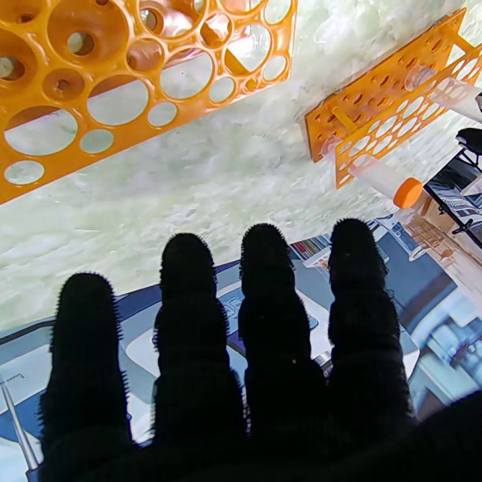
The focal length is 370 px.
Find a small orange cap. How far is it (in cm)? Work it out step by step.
Position in the image: (406, 198)
Edges: (399, 207), (417, 180)
Size in pixels = √((417 − 399)² + (207 − 180)²) = 32 px
Physical size ≈ 3.3 cm
Distance = focal length × physical size / size in pixels = 370 × 3.3 / 32 = 38.2 cm
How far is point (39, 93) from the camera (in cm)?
15.1
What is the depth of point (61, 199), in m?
0.274
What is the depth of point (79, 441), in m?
0.081
